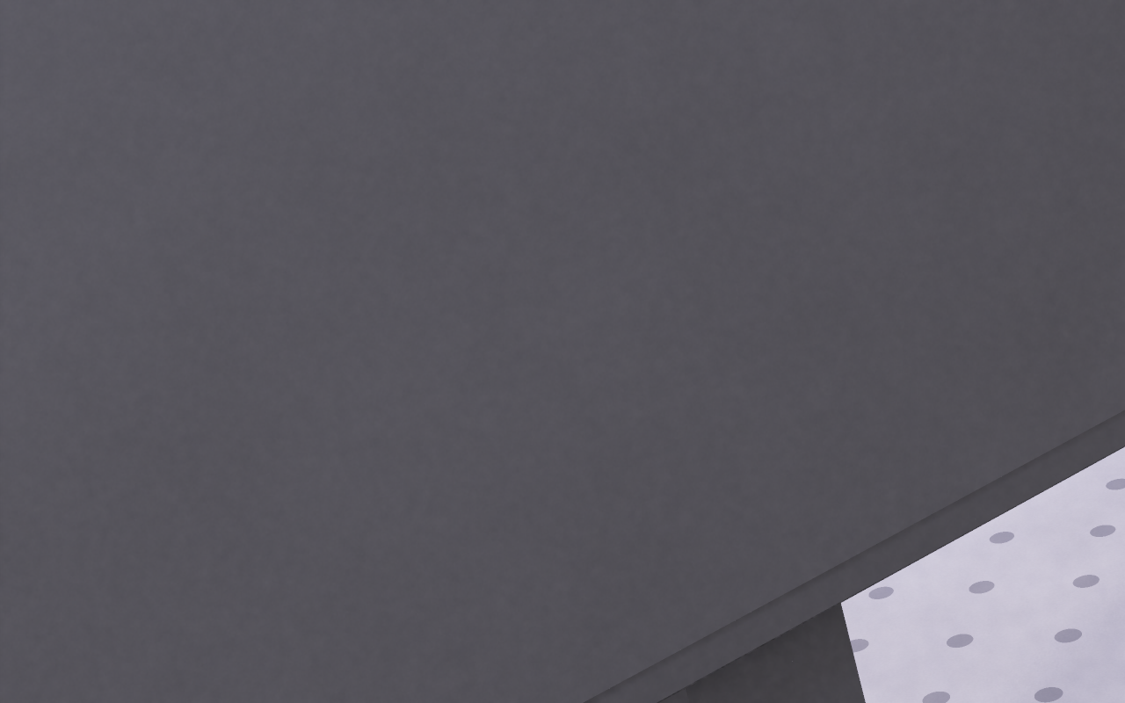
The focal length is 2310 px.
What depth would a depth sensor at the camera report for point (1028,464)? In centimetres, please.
67.3
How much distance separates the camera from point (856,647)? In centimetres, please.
90.8
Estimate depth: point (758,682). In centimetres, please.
64.8
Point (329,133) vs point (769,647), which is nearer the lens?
point (329,133)
